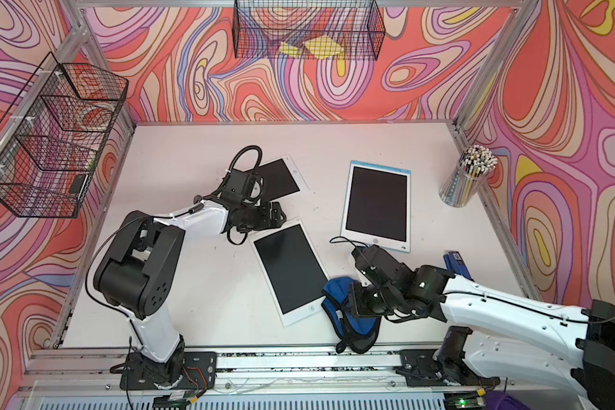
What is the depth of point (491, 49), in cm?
104.7
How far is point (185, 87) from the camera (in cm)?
115.8
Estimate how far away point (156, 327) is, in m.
0.570
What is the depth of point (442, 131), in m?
1.225
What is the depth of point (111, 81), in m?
0.864
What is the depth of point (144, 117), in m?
1.247
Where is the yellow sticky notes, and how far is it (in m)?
(320, 46), 0.927 m
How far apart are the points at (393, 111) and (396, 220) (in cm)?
43.7
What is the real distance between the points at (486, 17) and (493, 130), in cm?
34.3
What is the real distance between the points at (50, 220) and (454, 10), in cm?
119.2
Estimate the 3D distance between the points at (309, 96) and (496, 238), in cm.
70.1
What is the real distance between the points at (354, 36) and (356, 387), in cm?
90.1
